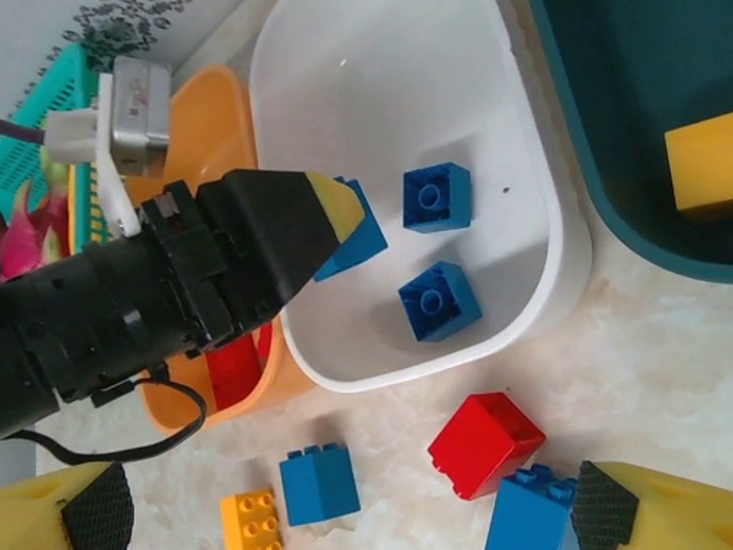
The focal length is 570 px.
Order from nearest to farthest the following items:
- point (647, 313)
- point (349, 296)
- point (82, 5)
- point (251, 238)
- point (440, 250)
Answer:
point (251, 238), point (647, 313), point (440, 250), point (349, 296), point (82, 5)

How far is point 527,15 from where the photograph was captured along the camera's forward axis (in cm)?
30.7

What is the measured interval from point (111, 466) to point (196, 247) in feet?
0.437

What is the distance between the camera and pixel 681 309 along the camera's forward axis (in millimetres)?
242

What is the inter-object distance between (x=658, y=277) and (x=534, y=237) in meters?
0.060

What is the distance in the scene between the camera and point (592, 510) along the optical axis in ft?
0.291

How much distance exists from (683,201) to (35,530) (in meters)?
0.223

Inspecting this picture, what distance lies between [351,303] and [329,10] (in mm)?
184

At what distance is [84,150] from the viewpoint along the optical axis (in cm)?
22.8

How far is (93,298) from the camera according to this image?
0.208m

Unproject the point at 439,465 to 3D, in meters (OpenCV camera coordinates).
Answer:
(0.035, 0.092, 0.276)

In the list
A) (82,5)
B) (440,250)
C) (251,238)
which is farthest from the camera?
(82,5)

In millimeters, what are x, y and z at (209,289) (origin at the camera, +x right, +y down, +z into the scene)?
(-58, 5, 208)

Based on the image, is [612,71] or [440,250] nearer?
[612,71]

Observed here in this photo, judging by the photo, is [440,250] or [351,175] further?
[351,175]

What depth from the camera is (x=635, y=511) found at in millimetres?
76

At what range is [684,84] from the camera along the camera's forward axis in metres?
0.248

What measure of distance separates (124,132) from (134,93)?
19mm

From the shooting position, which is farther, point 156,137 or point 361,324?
point 361,324

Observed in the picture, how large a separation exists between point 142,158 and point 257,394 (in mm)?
148

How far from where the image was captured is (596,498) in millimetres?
87

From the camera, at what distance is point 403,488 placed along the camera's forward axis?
326 mm

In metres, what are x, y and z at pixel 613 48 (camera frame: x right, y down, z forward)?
(0.114, -0.104, 0.263)
